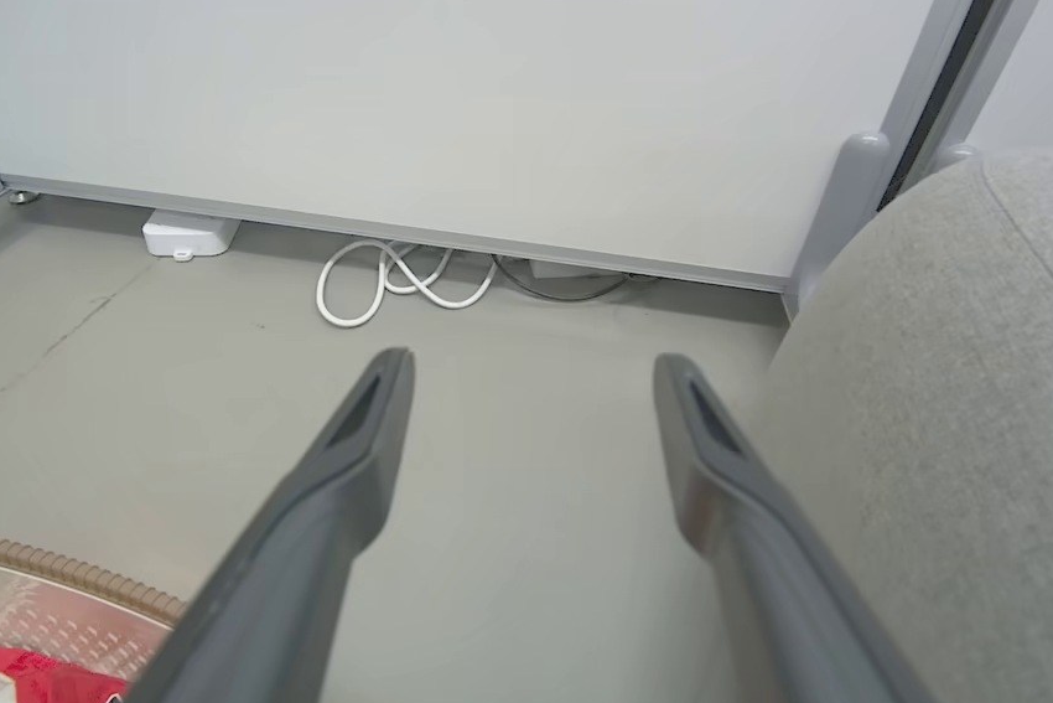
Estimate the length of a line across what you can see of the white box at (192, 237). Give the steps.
Physical size ≈ 10.1 cm
Opposite edges: (142, 231), (230, 243)
Apparent size = sqrt((230 - 142)^2 + (243 - 231)^2) = 89 px
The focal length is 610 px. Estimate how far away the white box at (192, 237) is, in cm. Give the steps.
Depth = focal length * physical size / apparent size = 610 * 10.1 / 89 = 69.2 cm
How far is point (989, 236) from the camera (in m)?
0.230
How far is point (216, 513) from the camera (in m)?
0.480
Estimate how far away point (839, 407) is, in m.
0.270
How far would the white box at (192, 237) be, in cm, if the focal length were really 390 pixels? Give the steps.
Depth = focal length * physical size / apparent size = 390 * 10.1 / 89 = 44.3 cm
